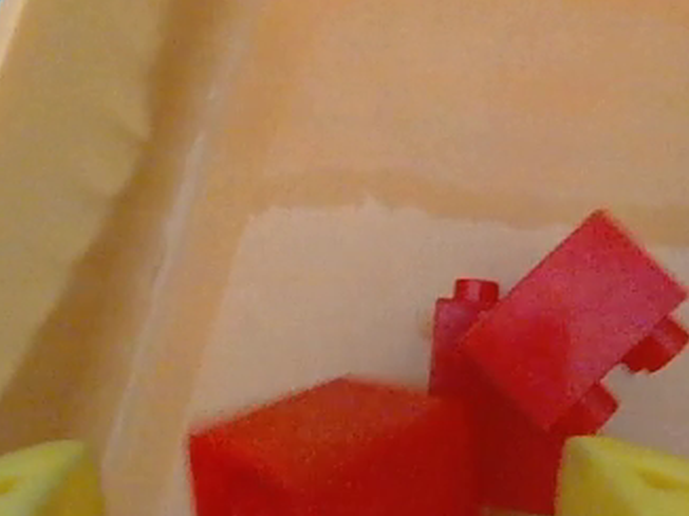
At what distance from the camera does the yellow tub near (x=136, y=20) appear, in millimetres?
About 170 mm.
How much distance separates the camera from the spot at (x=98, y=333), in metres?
About 0.187 m.
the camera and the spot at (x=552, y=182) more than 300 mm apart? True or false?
False.
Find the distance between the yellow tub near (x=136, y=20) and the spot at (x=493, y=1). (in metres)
About 0.082 m.
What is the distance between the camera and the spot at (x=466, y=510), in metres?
About 0.147 m.
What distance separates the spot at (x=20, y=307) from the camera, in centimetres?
About 16.1 cm.
